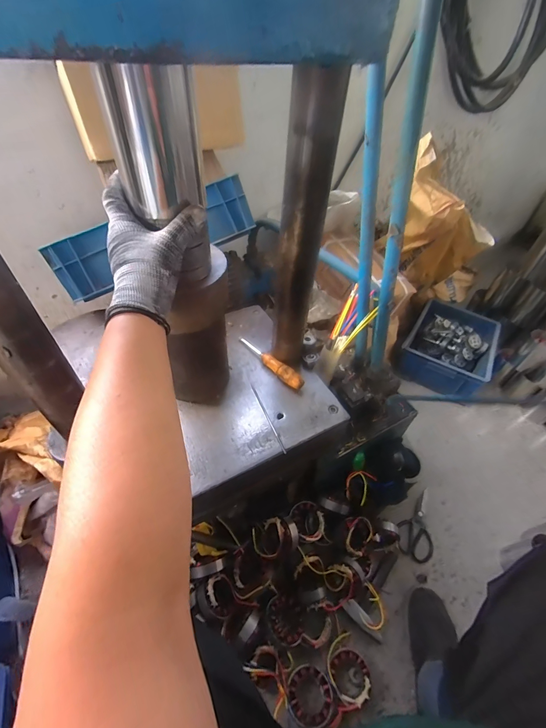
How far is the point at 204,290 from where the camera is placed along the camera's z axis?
1.382 feet

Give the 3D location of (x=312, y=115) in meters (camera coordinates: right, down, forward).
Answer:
(0.045, -0.283, 0.355)

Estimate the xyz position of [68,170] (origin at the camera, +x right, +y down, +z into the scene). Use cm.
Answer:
(-48.6, -46.0, 74.2)

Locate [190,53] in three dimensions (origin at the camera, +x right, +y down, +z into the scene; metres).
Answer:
(-0.057, -0.215, 0.216)

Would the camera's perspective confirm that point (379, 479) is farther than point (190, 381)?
Yes

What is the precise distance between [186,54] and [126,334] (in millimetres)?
211

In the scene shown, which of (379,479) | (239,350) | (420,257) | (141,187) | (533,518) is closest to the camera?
(141,187)

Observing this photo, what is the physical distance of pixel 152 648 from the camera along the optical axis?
15.5 cm

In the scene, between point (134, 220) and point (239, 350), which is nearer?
point (134, 220)

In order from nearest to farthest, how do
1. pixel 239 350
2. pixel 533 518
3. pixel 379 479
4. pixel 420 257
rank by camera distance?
pixel 239 350, pixel 379 479, pixel 533 518, pixel 420 257

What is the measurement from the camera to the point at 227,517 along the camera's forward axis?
749 millimetres

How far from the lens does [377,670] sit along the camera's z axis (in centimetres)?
66.6

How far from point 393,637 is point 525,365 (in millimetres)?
1013

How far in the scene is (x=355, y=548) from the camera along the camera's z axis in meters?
0.77

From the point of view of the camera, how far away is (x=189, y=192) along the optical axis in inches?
13.94

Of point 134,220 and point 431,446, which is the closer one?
point 134,220

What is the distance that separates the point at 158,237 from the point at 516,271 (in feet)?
4.50

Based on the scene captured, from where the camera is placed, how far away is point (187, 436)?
541 millimetres

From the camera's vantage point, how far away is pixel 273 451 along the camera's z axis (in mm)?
529

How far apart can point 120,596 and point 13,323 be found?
0.33 m

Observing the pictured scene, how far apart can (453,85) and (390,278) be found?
0.97m

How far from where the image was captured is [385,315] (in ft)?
2.03

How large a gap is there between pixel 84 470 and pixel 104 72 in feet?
1.06
